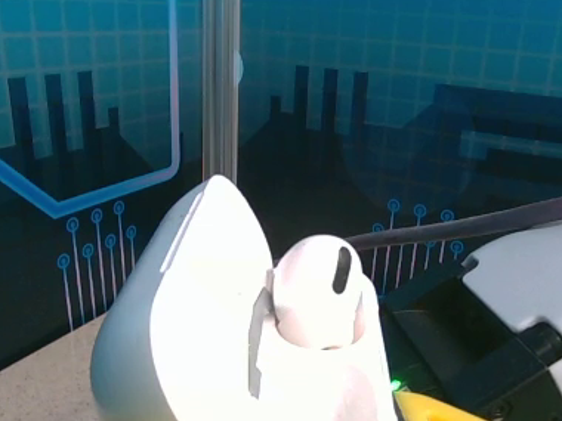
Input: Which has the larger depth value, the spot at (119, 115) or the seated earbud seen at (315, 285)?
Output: spot at (119, 115)
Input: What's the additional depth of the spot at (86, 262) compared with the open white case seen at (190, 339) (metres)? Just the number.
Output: 0.639
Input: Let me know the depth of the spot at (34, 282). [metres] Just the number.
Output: 0.643
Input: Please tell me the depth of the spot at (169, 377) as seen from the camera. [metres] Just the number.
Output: 0.059
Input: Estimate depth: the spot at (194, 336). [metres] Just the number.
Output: 0.067
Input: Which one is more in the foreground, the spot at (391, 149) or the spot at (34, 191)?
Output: spot at (34, 191)
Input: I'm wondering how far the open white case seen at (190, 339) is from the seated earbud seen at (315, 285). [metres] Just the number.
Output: 0.030
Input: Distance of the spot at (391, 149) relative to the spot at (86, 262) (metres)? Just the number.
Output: 0.409
